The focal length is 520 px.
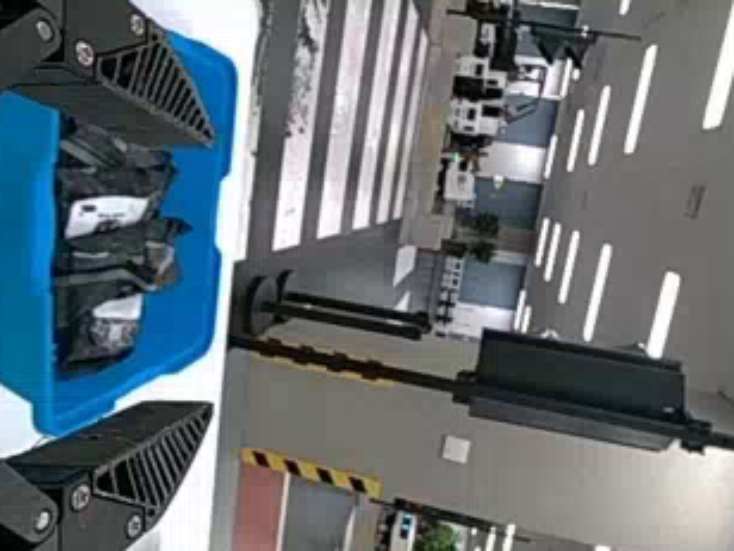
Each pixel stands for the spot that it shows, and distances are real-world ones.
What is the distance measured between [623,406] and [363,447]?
1.440 meters

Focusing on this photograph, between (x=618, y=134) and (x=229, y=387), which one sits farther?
(x=618, y=134)

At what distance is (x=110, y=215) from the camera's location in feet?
1.377

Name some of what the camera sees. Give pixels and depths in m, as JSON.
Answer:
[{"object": "packets", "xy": [115, 246], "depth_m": 0.418}]

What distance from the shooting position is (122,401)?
577 millimetres

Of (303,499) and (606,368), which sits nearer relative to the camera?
(606,368)

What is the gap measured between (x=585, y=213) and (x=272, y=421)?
663.2 centimetres

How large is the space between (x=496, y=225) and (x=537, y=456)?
9.062 meters

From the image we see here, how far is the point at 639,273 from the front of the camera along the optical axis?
4.998 metres

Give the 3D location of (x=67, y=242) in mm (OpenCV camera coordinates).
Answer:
(-221, -25, 391)

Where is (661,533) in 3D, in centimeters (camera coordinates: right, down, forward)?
(144.3, 126.5, 243.4)

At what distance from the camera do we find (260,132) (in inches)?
96.95

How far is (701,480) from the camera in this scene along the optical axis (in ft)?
7.723

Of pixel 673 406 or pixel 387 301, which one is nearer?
pixel 673 406

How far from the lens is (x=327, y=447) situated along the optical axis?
2.790 meters

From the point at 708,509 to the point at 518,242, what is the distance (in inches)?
355.46

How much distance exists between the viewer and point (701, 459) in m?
2.341

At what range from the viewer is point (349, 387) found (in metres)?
2.716
